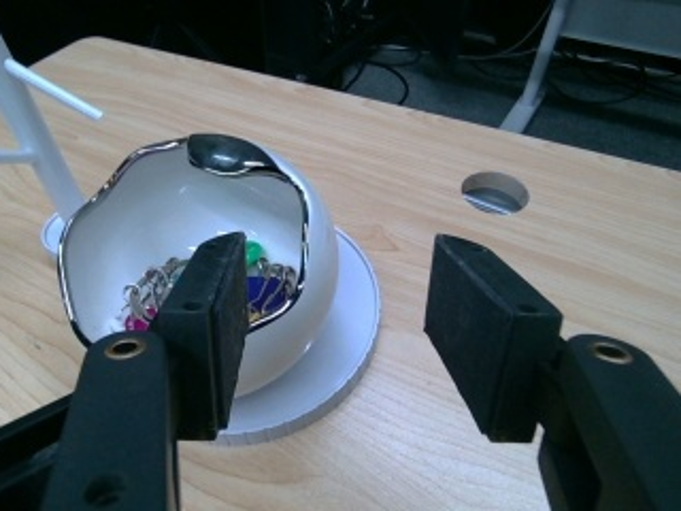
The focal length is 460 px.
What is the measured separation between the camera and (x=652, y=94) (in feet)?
5.50

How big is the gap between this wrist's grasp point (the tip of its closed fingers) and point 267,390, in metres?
0.15

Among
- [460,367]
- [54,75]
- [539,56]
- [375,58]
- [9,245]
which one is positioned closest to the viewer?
[460,367]

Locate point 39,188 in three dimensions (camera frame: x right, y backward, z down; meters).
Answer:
(-0.258, -0.374, -0.058)

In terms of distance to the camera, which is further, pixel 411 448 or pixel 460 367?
pixel 411 448

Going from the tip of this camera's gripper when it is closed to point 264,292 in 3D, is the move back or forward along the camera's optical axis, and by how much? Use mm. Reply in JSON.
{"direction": "forward", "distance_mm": 145}

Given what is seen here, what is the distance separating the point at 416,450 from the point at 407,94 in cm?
162.5

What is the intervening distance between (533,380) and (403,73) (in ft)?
6.12

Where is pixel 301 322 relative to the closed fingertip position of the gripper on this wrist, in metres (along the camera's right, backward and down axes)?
(-0.016, -0.084, 0.022)

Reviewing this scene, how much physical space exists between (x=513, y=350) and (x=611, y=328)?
25.0 cm

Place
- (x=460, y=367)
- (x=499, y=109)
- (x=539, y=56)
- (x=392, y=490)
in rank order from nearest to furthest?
(x=460, y=367)
(x=392, y=490)
(x=539, y=56)
(x=499, y=109)

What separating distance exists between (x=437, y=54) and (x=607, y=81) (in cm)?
66.1

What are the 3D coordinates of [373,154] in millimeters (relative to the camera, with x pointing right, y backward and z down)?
(27, -400, -87)

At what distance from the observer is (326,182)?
14.78 inches

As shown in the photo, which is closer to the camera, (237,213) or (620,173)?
(237,213)

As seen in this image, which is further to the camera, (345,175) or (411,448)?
(345,175)

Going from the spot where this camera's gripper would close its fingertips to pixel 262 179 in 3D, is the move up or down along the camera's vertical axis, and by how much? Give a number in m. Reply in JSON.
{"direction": "up", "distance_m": 0.049}

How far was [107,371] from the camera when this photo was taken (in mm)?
61

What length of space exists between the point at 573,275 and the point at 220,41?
4.872 feet

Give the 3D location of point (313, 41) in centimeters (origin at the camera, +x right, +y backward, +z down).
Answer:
(-8.9, -150.3, -69.9)

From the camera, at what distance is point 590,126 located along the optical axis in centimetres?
156.4

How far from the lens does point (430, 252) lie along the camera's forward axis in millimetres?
326

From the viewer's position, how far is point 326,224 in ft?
0.70

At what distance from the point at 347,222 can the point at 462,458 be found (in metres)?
0.18

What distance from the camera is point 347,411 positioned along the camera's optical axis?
24.9 cm

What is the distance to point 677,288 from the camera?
30.7 cm

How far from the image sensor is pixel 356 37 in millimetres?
1701
